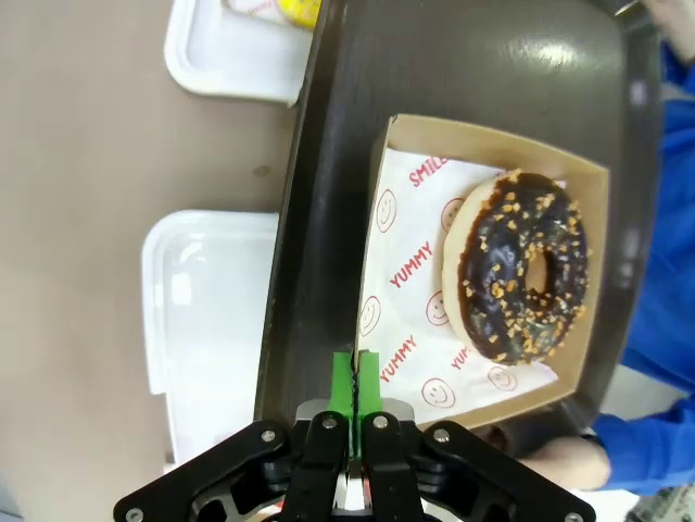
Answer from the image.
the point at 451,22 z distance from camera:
17.5 cm
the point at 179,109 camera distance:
32.2 cm
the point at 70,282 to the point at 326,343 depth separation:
14.1 cm
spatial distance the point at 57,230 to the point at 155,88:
16.4 cm
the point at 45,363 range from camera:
32.2 cm
